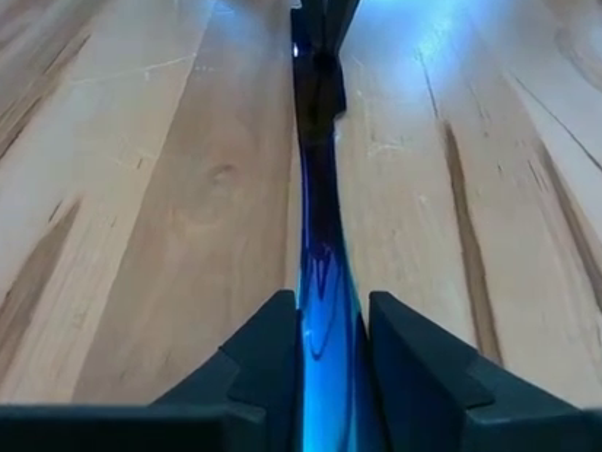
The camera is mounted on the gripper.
Operator: How far is the point at (238, 340) from me, looking through this camera? No need to be exact.
Robot: around 79 mm
Operator: distance camera the point at (53, 426)
No need to be exact.
Robot: around 33 mm
Operator: Give me the direct distance from the point at (414, 394) to the point at (413, 352). No need to be exact.
Robot: around 7 mm
Operator: From this vantage point, how far off is the point at (231, 401)? No need to be exact.
Robot: around 59 mm
Operator: Give me the range from the camera to the point at (414, 394). No need to be exact.
Robot: around 75 mm
Operator: How much distance separates the camera from the point at (413, 352)? No need to be exact.
Robot: around 76 mm
